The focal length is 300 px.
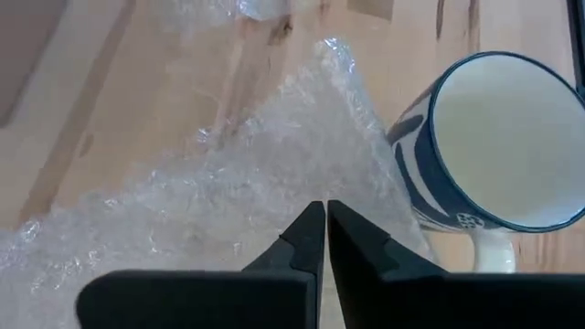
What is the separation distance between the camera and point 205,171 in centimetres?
21.5

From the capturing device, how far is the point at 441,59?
0.902 ft

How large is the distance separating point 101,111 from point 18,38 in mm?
66

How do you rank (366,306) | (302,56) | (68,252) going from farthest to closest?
(302,56)
(68,252)
(366,306)

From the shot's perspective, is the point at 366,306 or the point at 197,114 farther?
the point at 197,114

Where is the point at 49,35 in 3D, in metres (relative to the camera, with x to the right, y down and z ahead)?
(-0.186, -0.101, 0.223)

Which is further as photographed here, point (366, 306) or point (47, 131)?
point (47, 131)

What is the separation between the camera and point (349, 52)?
0.262 m

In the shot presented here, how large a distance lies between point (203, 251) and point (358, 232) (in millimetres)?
150

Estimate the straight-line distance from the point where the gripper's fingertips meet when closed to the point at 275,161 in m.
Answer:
0.114

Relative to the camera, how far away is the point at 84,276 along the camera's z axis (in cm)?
18.8

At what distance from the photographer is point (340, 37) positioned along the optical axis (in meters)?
0.267

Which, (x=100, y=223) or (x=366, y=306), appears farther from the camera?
(x=100, y=223)

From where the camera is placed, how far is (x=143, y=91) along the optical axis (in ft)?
0.761

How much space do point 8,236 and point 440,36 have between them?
0.380 meters

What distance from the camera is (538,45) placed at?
0.294 meters

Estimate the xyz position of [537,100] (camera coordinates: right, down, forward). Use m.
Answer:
(0.115, -0.031, 0.138)

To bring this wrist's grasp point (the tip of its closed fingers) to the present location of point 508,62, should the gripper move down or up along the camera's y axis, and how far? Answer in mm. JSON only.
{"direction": "up", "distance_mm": 70}

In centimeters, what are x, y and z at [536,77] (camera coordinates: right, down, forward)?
(11.6, -4.3, 14.0)

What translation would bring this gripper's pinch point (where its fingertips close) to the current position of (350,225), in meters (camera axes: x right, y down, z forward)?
(0.005, -0.003, -0.026)

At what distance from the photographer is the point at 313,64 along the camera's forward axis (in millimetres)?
251

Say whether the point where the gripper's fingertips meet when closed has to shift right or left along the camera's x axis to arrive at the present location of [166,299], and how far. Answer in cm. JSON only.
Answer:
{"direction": "left", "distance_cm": 2.5}

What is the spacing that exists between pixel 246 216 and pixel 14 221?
0.504ft

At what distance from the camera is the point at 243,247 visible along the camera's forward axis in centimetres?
20.2

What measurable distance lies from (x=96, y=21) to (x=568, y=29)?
1.488 feet

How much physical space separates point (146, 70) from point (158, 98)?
2.7 centimetres

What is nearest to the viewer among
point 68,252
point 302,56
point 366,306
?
point 366,306
